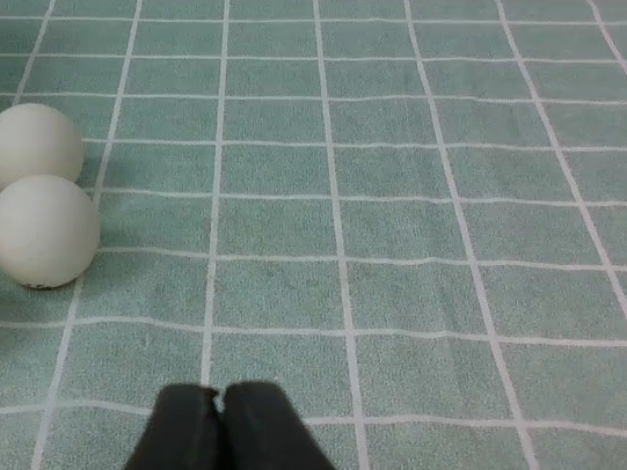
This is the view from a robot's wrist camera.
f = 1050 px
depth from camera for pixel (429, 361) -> 35.7 cm
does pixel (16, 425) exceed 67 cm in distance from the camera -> No
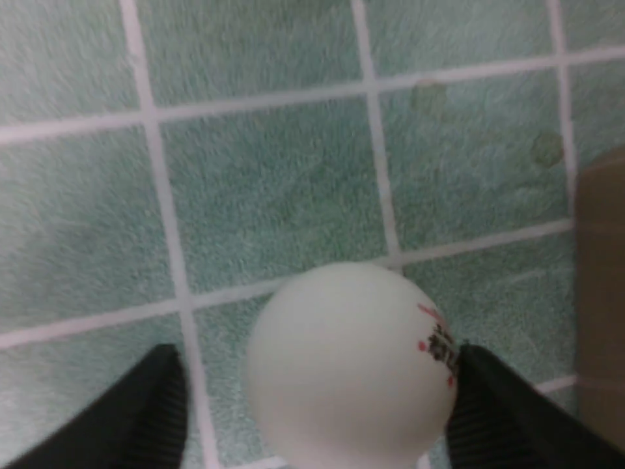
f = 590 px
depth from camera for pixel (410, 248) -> 13.5 cm
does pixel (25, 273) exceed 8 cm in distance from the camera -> Yes
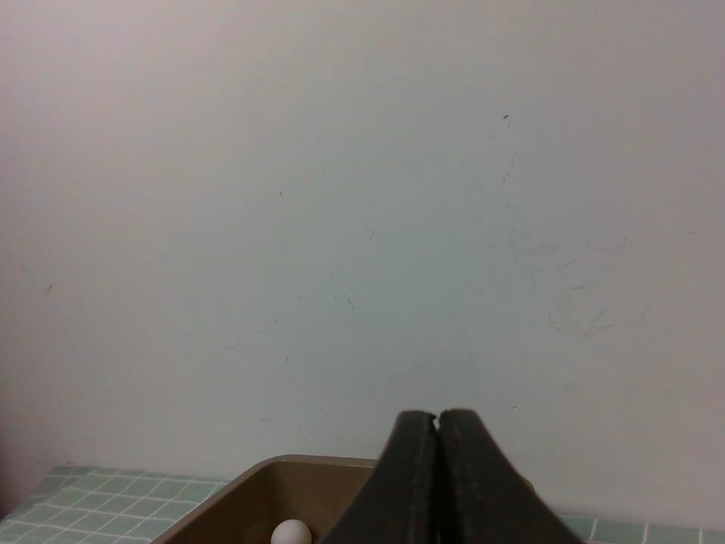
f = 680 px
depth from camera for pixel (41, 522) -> 87.5 cm
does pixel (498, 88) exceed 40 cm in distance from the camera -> Yes
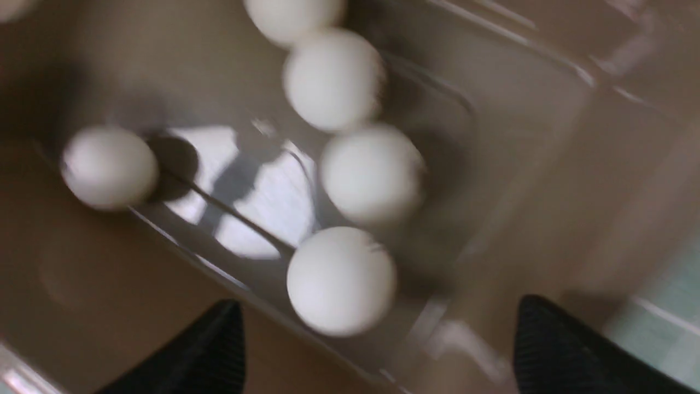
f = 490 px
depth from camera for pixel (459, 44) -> 21.1 cm
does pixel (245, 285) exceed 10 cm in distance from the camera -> Yes
